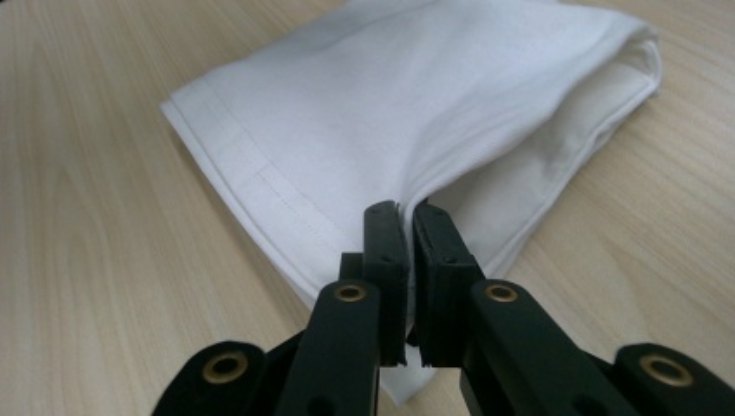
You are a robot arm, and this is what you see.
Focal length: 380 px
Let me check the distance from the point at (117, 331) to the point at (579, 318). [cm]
I'd say 18.4 centimeters.
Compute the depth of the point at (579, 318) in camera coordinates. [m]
0.133 meters or so.
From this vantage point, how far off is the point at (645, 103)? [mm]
The camera is 173 millimeters from the point at (645, 103).
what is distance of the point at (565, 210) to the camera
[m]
That's 0.152 meters.
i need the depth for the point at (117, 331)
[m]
0.158 meters.
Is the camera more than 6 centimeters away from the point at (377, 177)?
Yep.
